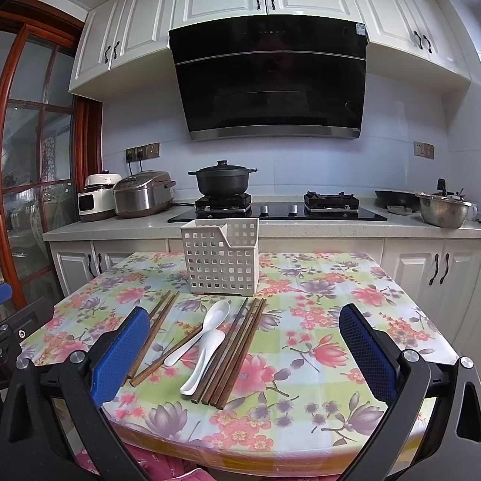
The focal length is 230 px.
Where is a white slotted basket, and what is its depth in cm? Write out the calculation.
Position in the image: (220, 248)
Edge pixels: (184, 257), (258, 257)
Apparent size = 258 − 184 = 74 px
True size ≈ 14.9 cm
Depth = focal length × true size ÷ apparent size = 230 × 14.9 ÷ 74 = 46.3 cm
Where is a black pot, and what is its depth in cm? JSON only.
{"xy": [222, 179], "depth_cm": 88.8}
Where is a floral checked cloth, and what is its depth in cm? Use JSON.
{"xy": [302, 411], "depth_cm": 19.9}
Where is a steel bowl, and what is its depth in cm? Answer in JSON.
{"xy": [438, 207], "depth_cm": 59.1}
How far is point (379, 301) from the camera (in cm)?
39.8
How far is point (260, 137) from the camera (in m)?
1.16
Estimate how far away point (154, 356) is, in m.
0.29
